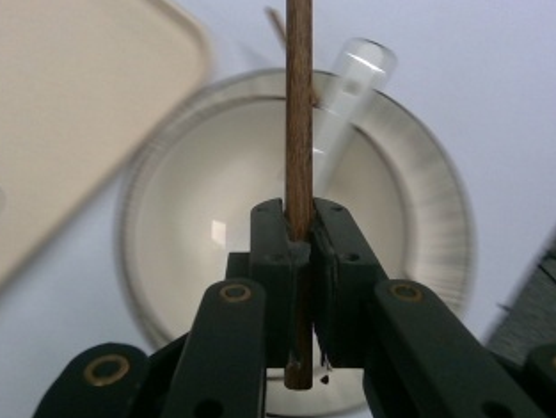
Query: depth of the spot at (315, 328)
A rough figure will do.
Result: Around 0.09 meters.
Query: Determine the distance from the spot at (91, 225) to the spot at (324, 128). A rough figure will do.
Result: It's about 0.15 meters.
Query: Point to a chopstick, then give the depth in meters.
Result: (297, 104), 0.10 meters
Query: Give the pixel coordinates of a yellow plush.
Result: This image doesn't seem to have a yellow plush in it.
Query: Find a spoon. Give the pixel, then the depth in meters.
Result: (350, 95), 0.16 meters
